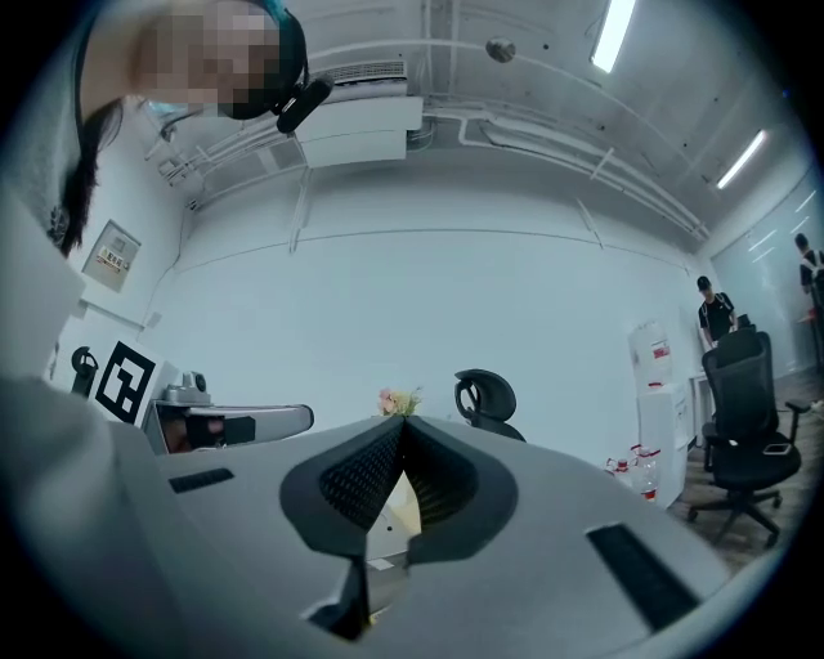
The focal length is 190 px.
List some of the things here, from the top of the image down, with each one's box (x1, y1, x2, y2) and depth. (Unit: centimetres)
black office chair: [454, 369, 525, 441]; 55.4 cm
pink flower bouquet: [379, 387, 421, 416]; 52.3 cm

